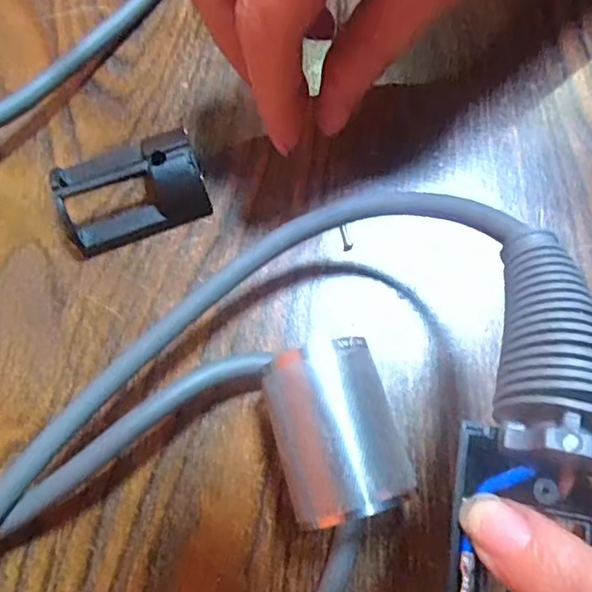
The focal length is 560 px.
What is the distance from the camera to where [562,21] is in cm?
20.3

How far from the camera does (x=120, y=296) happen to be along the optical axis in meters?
0.174

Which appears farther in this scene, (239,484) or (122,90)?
(122,90)

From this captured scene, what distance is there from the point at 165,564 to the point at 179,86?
15.2 cm

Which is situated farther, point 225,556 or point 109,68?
point 109,68

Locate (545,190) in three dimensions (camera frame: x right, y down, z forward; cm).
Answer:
(8.1, -3.4, 18.3)

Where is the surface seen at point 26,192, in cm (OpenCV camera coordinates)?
(-8.8, -3.4, 18.5)

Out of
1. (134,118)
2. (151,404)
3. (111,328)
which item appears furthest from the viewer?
(134,118)

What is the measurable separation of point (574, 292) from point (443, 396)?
0.187ft

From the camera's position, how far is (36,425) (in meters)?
0.162

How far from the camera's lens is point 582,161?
0.186m

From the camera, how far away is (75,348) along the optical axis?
0.169m

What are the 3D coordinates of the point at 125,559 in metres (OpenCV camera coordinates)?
(-0.046, 0.071, 0.152)

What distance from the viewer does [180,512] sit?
0.155 m

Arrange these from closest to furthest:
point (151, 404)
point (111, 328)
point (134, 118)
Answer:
1. point (151, 404)
2. point (111, 328)
3. point (134, 118)

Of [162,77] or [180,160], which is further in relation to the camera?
[162,77]

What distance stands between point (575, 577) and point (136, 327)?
0.129 metres

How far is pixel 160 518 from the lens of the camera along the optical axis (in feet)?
0.508

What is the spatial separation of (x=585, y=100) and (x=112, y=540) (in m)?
0.203

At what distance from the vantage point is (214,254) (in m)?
0.178

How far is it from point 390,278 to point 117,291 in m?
0.084

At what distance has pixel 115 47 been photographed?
0.658ft

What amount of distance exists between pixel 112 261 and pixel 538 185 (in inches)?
5.46
